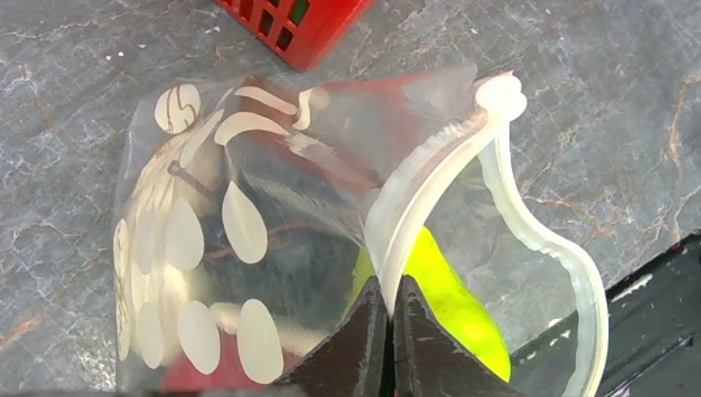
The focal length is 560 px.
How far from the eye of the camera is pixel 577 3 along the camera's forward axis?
1.497 ft

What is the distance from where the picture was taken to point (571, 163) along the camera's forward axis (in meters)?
0.43

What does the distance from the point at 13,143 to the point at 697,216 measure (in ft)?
1.65

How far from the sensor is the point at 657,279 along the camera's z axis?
433mm

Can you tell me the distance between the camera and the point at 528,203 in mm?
415

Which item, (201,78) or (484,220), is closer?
(201,78)

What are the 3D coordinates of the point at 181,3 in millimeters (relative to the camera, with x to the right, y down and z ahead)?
(-107, -125, 374)

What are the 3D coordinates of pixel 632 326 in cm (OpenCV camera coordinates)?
(22.1, 10.0, 41.9)

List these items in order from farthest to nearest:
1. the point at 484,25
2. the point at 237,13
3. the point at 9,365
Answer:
the point at 484,25
the point at 237,13
the point at 9,365

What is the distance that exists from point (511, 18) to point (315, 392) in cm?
41.7

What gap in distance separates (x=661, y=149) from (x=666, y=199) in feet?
0.14

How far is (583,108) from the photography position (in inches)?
17.35

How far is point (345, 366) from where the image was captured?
8.8 cm

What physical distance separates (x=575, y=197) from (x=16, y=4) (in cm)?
39.4

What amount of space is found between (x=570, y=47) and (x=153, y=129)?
0.32 metres

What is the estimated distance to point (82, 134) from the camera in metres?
0.35

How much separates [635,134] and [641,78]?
51 mm

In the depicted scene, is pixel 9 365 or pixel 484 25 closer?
pixel 9 365

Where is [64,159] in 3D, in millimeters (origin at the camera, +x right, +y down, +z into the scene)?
(-165, -22, 342)

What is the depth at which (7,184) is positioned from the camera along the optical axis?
13.08 inches

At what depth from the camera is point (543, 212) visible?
416 mm

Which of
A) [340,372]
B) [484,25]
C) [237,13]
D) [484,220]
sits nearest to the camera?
[340,372]
